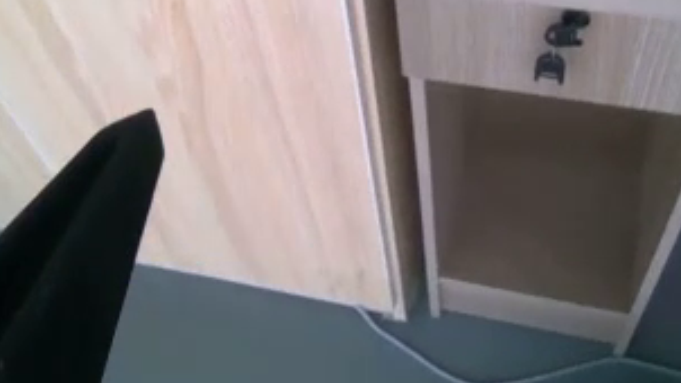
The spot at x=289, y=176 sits 31.3 in from the camera.
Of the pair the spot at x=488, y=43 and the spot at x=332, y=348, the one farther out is the spot at x=332, y=348.
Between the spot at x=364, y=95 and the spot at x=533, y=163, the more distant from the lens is the spot at x=533, y=163.
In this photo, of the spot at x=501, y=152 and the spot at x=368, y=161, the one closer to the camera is the spot at x=368, y=161.
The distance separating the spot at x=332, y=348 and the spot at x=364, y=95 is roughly 20.7 in.
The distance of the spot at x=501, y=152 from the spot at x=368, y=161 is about 16.2 in.
